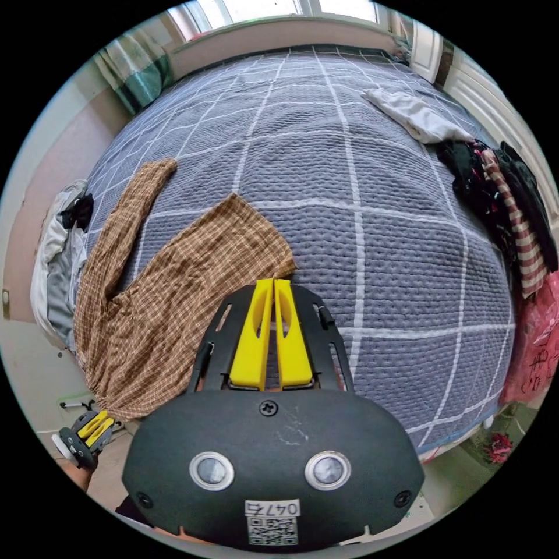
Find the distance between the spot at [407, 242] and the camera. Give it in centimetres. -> 19
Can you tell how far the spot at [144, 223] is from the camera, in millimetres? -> 262
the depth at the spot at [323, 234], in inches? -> 8
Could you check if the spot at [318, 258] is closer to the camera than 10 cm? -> Nope
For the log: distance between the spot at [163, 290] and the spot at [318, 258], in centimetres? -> 23
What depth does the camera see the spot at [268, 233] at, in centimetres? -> 20
